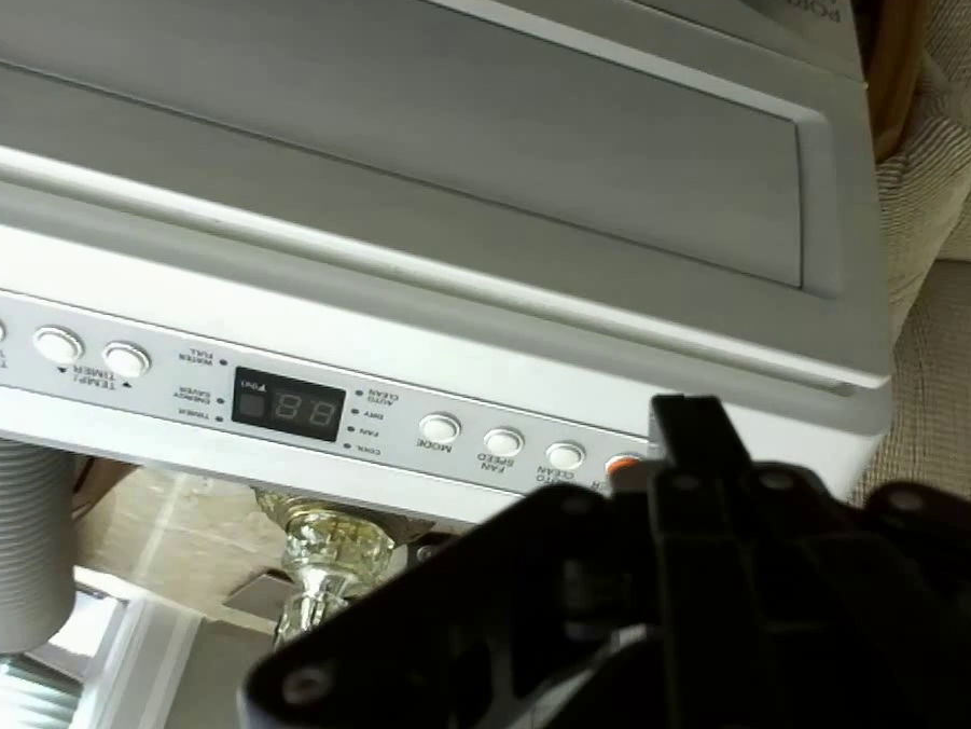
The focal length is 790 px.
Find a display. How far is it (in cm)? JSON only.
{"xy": [281, 403], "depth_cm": 29.9}
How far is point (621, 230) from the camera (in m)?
0.302
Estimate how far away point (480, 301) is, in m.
0.286
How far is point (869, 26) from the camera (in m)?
0.451
